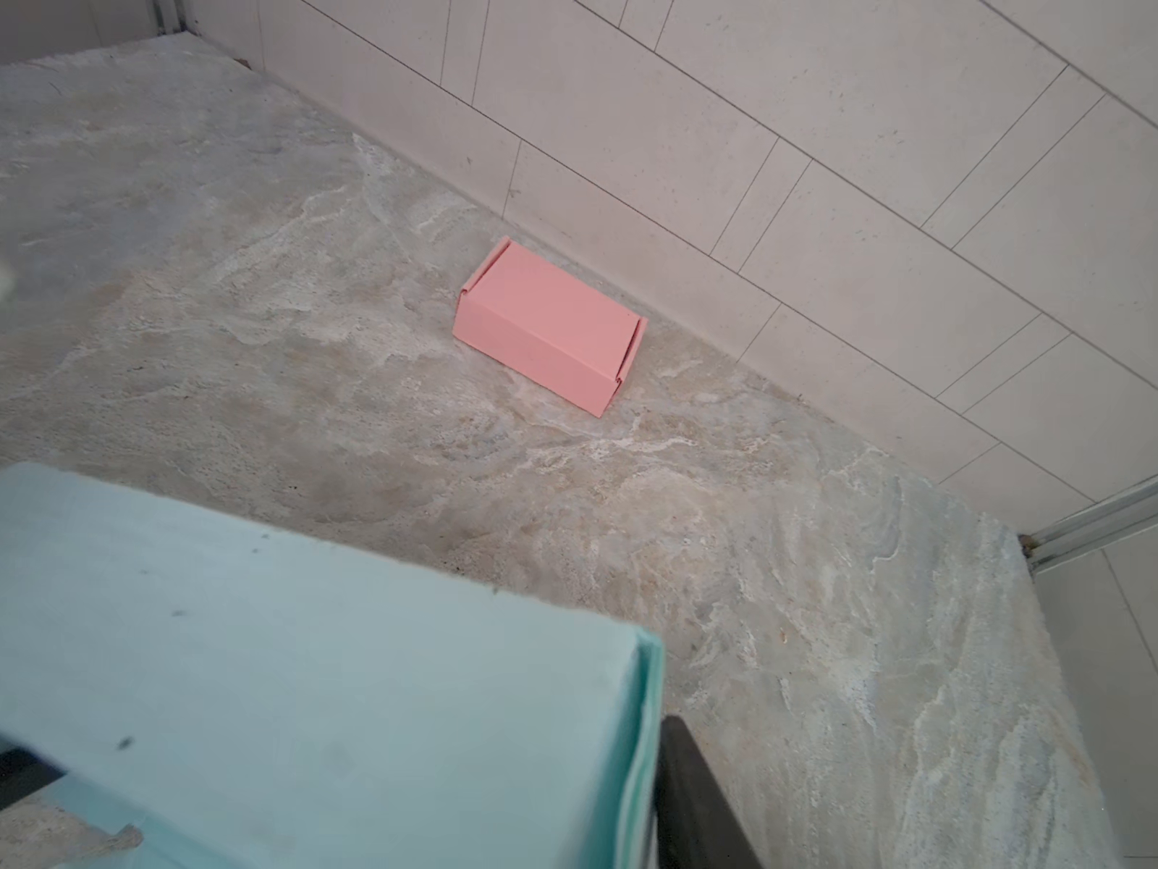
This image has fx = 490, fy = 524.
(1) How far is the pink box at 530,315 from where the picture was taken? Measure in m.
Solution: Estimated at 0.422 m.
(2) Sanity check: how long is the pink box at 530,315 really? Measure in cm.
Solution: Probably 15.6 cm.
